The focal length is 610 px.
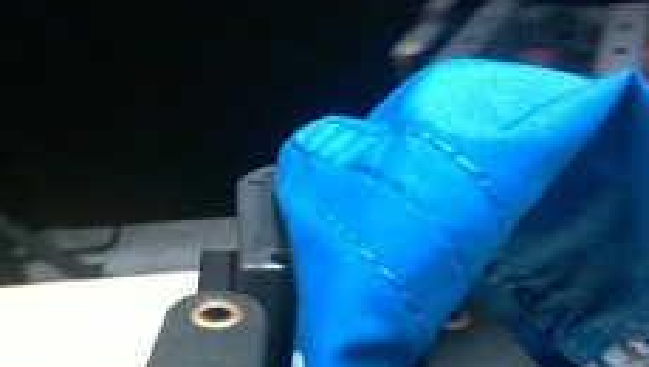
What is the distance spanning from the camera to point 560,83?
7.7 centimetres

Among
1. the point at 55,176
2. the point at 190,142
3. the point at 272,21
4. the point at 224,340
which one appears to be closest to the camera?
the point at 224,340

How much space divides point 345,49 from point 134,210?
2.244 ft

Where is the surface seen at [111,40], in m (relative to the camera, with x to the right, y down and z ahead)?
(-0.429, -0.288, 1.193)

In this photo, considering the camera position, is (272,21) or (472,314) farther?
(272,21)

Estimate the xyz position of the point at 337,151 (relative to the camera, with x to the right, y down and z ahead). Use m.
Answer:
(0.001, -0.004, 0.083)

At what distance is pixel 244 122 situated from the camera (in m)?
1.225

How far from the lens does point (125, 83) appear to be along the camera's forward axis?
4.044 feet

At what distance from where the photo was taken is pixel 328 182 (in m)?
0.080

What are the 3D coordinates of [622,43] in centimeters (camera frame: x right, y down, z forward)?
(8.4, -4.0, 18.9)

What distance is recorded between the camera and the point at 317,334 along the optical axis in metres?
0.071

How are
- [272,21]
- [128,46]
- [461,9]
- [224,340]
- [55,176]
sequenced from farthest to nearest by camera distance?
1. [55,176]
2. [128,46]
3. [272,21]
4. [461,9]
5. [224,340]

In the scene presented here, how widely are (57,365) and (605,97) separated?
498 millimetres

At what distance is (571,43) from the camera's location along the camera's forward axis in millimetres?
214

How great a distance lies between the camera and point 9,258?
1.469m

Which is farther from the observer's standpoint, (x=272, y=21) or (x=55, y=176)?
(x=55, y=176)

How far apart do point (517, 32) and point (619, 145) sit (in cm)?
14.8

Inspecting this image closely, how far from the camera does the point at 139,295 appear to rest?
0.540m

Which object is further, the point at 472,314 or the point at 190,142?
the point at 190,142

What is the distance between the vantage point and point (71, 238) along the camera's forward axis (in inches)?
69.79

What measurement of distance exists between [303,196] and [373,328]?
2.3 centimetres

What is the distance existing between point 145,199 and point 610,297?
141.0 centimetres
